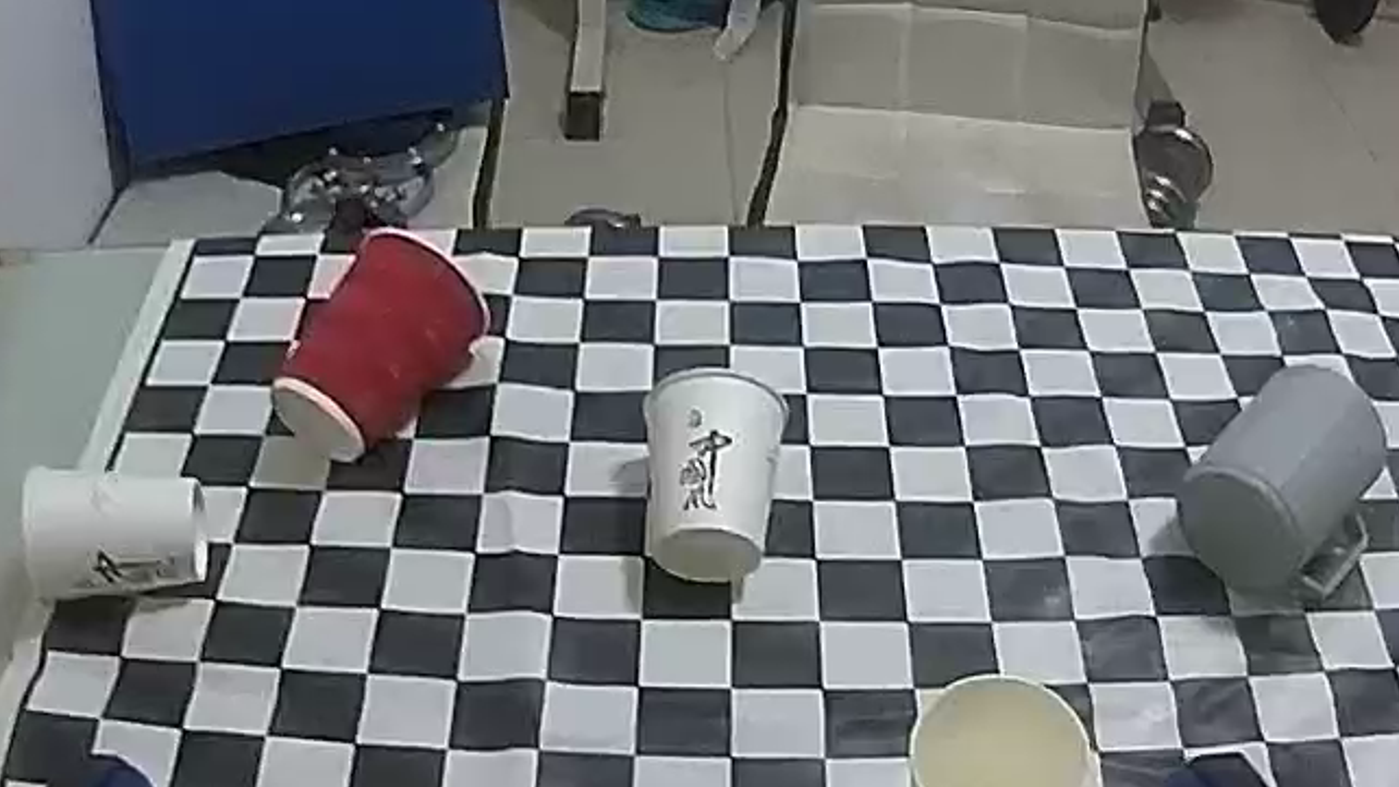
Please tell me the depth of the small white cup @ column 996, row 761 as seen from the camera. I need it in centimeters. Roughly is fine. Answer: 51
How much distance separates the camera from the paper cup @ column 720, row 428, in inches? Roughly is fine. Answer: 26
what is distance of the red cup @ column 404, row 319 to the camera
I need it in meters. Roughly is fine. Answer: 0.72
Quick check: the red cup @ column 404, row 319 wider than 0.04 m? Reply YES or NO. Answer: YES
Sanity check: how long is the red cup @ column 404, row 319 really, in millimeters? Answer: 127
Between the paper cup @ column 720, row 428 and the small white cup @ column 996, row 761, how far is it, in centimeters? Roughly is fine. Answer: 22
